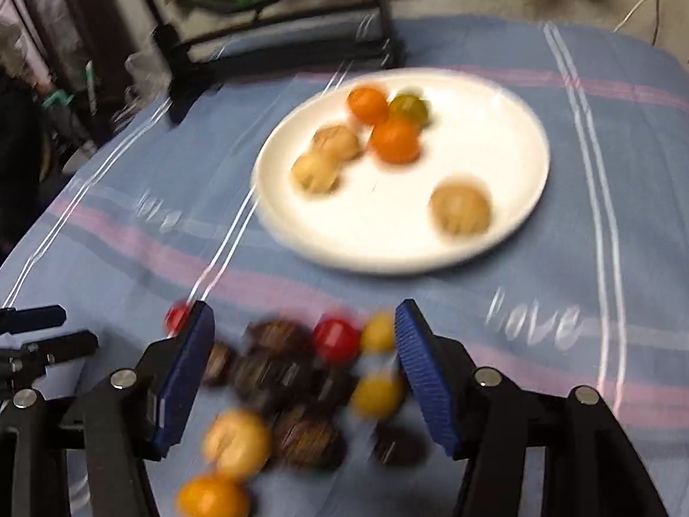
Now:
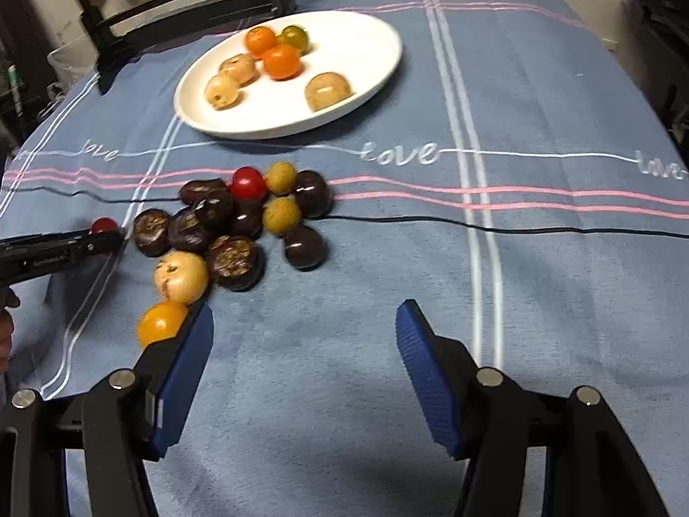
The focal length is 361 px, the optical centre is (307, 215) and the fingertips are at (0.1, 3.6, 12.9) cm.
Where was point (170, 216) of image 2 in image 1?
[235, 354]
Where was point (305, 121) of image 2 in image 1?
[427, 257]
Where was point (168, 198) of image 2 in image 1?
[234, 319]
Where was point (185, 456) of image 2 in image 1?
out of view
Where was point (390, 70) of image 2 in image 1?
[538, 190]
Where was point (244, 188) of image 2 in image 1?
[331, 347]
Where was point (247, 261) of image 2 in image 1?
[323, 453]
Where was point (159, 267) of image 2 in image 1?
[211, 429]
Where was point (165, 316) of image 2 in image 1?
[212, 492]
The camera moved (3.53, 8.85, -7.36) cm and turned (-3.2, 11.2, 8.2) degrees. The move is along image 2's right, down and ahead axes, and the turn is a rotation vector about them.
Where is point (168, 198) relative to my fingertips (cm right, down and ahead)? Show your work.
In image 1: (234, 319)
Lens distortion: small
Without the rotation = (234, 319) rotated by (3.2, -11.2, -8.2) degrees = (174, 318)
Shift in y = 318 - 198 = 120 px
Pixels from centre = 318 - 215 = 103 px
Depth = (focal length * move down - pixels from centre * move ahead) / shift = (361 * 8.85 - 103 * (-7.36)) / 120 = (3194.85 - (-758.08)) / 120 = 3952.93 / 120 = 32.9 cm
Right of the camera ≈ -13.3 cm
Down from the camera ≈ -1.7 cm
From the fingertips = (right, down, depth) - fingertips = (-13.3, -1.7, 32.9) - (0.1, 3.6, 12.9) = (-13.4, -5.3, 20.0) cm
Between the fingers? no
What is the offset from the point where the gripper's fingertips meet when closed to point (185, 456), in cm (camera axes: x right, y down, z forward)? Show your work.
In image 1: out of view, so can't triangulate
Depth ≈ 17.7 cm
Right of the camera ≈ -7.5 cm
Down from the camera ≈ 14.9 cm
From the fingertips = (right, down, depth) - fingertips = (-7.5, 14.9, 17.7) - (0.1, 3.6, 12.9) = (-7.6, 11.3, 4.8) cm
Between the fingers? no
